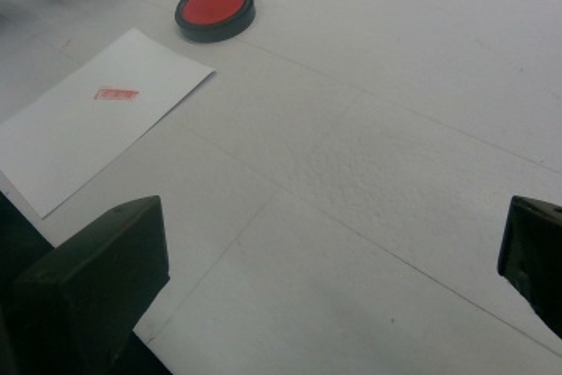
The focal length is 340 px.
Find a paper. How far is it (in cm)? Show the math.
Location: (58, 142)
Endpoints: (9, 180), (168, 48)
Span in the image = √((168 - 9)² + (180 - 48)²) = 207 px
Actual span ≈ 15.2 cm
Depth = focal length · actual span / span in the image = 340 · 15.2 / 207 = 25.0 cm
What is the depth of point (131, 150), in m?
0.231
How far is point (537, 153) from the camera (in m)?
0.194
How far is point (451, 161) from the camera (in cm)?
19.8
